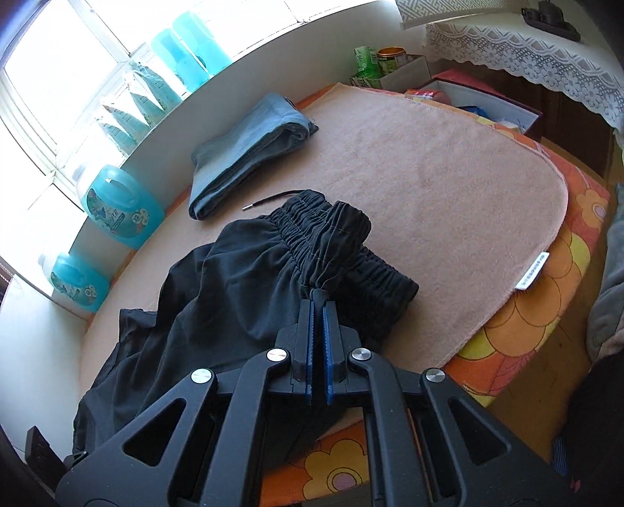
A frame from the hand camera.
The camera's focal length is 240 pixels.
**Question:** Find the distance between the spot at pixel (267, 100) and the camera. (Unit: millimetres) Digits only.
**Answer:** 451

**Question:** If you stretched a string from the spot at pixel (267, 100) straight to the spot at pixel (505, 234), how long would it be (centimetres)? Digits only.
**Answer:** 50

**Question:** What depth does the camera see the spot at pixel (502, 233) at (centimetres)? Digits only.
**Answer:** 15

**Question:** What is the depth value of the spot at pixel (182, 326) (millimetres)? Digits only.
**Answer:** 191

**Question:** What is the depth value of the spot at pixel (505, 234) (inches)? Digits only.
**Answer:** 6

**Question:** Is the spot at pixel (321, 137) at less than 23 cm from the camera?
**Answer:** nope

